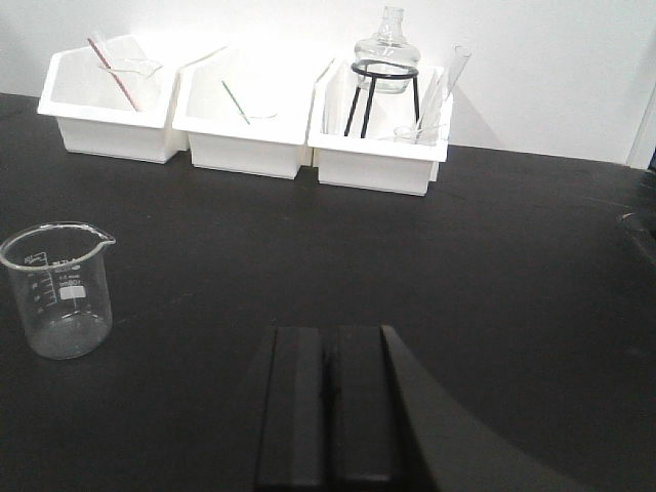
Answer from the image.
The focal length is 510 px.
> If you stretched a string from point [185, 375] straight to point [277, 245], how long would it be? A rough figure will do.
About 7 in.
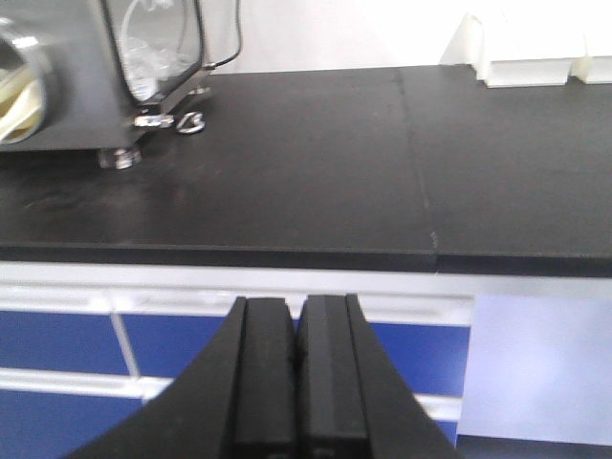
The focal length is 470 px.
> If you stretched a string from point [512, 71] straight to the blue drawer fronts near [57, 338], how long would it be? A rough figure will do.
About 32 in.
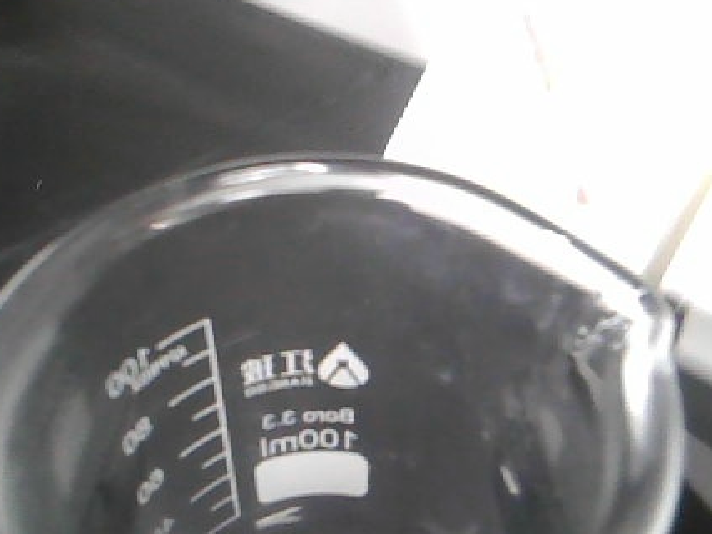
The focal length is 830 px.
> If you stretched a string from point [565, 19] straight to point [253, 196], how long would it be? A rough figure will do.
About 16 in.
